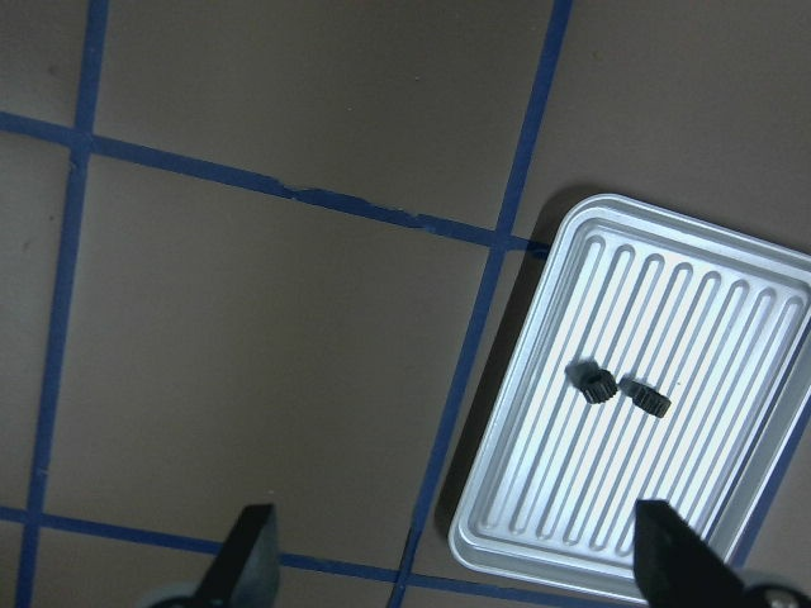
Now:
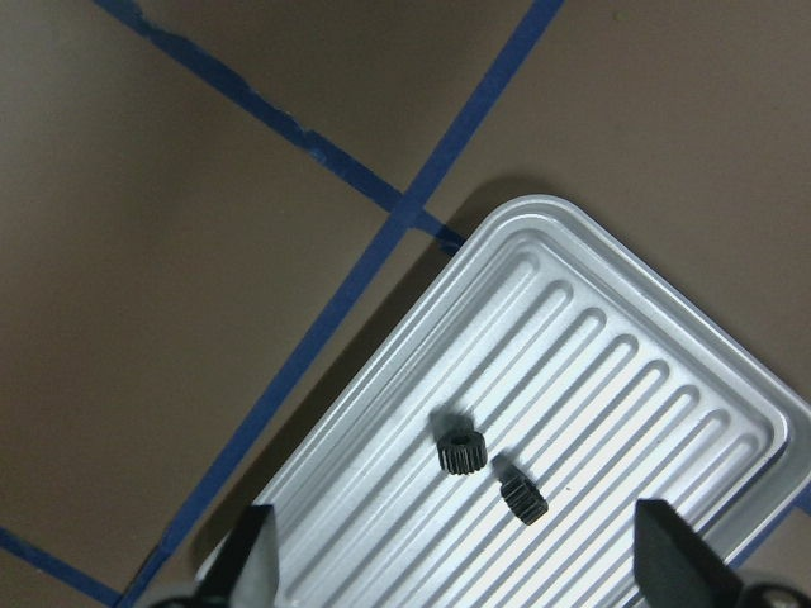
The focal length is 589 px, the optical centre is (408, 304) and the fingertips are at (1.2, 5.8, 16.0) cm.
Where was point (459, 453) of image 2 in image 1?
[597, 387]
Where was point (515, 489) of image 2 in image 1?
[643, 397]
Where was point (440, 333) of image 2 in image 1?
[552, 313]
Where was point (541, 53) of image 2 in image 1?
[555, 100]
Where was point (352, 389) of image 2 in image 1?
[509, 373]
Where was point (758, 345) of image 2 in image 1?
[777, 233]
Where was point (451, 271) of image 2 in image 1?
[548, 269]
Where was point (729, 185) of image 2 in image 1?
[716, 132]
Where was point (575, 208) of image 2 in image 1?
[616, 195]
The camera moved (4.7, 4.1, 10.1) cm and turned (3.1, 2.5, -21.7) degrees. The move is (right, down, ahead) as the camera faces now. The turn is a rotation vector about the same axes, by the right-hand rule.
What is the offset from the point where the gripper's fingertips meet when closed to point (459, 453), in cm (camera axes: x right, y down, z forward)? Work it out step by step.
Same point in image 1: (597, 387)
Lens distortion: small
With the camera's turn undone = (597, 387) rotated by (-3.1, -2.5, 21.7) degrees = (522, 477)
Shift in x = 522 - 459 = 63 px
Pixels from centre = 522 - 408 = 114 px
Depth = (focal length * move right - pixels from centre * move ahead) / shift = (589 * 4.7 - 114 * 10.1) / 63 = (2768.3 - 1151.4) / 63 = 1616.9 / 63 = 25.7 cm
Right of the camera = (x - centre x) * depth / focal length = (459 - 408) * 25.7 / 589 = 2.2 cm
Down from the camera = (y - centre y) * depth / focal length = (453 - 304) * 25.7 / 589 = 6.5 cm
From the fingertips = (right, down, depth) - fingertips = (2.2, 6.5, 25.7) - (1.2, 5.8, 16.0) = (1.0, 0.7, 9.7) cm
Would closing now pinch that exact spot? no
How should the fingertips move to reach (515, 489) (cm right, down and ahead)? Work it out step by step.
Same point in image 1: (643, 397)
Lens distortion: small
With the camera's turn undone = (643, 397) rotated by (-3.1, -2.5, 21.7) degrees = (561, 503)
Shift in x = 561 - 515 = 46 px
Pixels from centre = 561 - 408 = 153 px
Depth = (focal length * move right - pixels from centre * move ahead) / shift = (589 * 4.7 - 153 * 10.1) / 46 = (2768.3 - 1545.3) / 46 = 1223 / 46 = 26.6 cm
Right of the camera = (x - centre x) * depth / focal length = (515 - 408) * 26.6 / 589 = 4.8 cm
Down from the camera = (y - centre y) * depth / focal length = (489 - 304) * 26.6 / 589 = 8.4 cm
From the fingertips = (right, down, depth) - fingertips = (4.8, 8.4, 26.6) - (1.2, 5.8, 16.0) = (3.6, 2.6, 10.6) cm
Would closing now pinch that exact spot? no
